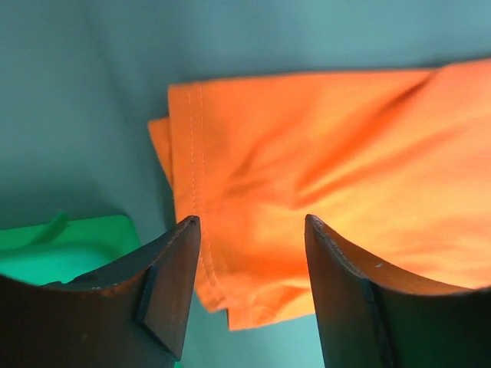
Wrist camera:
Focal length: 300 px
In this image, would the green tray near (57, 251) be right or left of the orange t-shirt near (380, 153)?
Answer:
left
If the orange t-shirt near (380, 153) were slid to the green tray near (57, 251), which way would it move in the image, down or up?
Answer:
down
